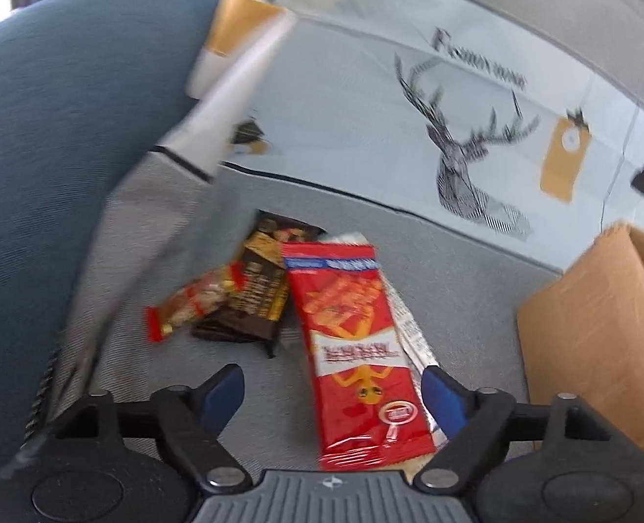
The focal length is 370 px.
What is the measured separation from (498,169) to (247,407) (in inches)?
14.96

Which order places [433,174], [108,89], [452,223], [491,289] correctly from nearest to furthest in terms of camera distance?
1. [108,89]
2. [491,289]
3. [452,223]
4. [433,174]

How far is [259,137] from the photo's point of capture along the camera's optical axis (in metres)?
0.352

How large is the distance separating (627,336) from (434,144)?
0.296 meters

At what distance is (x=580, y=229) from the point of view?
396 mm

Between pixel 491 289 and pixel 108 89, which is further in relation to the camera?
pixel 491 289

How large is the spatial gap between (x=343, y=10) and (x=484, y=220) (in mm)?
284

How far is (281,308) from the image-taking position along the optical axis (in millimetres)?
220

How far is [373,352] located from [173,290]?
13.5 centimetres

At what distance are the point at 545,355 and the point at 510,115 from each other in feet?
0.973

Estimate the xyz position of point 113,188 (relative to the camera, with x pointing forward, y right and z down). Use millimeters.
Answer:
(176, -117, -42)

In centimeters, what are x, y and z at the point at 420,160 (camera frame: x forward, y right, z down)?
(37.7, 10.6, -11.1)

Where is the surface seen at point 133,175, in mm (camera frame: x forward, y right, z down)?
(182, -106, -50)

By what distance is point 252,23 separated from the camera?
0.195m

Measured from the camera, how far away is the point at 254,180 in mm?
303

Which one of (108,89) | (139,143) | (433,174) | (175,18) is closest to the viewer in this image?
(108,89)

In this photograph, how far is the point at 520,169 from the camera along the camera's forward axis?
0.396 m

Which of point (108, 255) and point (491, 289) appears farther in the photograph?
point (491, 289)

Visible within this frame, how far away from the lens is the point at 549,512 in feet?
0.137

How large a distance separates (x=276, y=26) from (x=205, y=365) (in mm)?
215

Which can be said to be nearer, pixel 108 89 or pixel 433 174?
pixel 108 89

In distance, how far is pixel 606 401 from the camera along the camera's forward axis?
0.160m

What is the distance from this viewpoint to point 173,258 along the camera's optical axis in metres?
0.242
